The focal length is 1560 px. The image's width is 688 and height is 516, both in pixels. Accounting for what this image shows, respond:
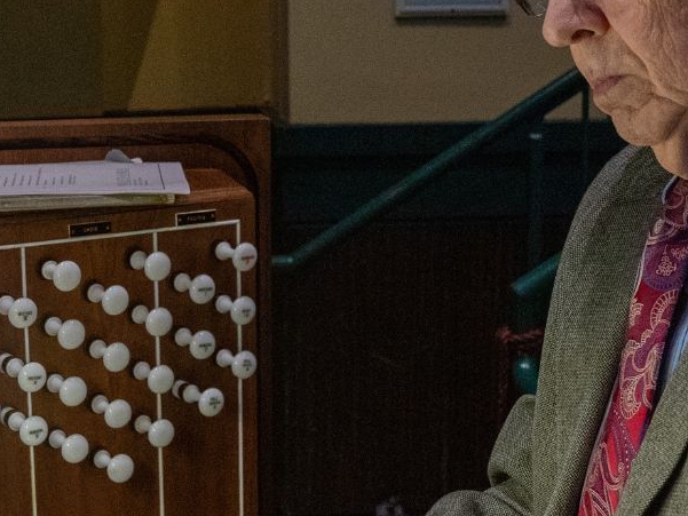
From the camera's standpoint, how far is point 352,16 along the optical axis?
4.00 m

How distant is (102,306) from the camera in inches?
87.6

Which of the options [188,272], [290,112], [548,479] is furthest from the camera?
[290,112]

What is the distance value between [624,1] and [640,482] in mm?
423

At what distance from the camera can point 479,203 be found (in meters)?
4.10

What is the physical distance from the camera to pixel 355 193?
4.08 meters

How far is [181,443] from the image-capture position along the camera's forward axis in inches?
91.7

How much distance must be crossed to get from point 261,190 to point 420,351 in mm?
1592

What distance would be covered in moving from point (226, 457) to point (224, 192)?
0.40 meters

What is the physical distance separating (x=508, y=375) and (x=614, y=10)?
1608 mm

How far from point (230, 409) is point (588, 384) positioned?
3.03 ft

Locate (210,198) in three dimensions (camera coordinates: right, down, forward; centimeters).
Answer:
(-20, -9, 231)

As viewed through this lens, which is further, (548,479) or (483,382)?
(483,382)

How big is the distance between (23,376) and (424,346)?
6.83ft

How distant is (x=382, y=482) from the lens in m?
4.17

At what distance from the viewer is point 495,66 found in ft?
13.4

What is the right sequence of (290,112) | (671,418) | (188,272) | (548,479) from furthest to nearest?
(290,112)
(188,272)
(548,479)
(671,418)

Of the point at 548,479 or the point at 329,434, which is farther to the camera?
the point at 329,434

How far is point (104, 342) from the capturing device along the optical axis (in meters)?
2.24

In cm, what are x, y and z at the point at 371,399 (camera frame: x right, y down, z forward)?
(7, 37, 413)

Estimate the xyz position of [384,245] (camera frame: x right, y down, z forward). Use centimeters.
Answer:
(10, -3, 407)

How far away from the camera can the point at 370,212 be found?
3403mm

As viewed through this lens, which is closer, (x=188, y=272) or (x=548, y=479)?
(x=548, y=479)
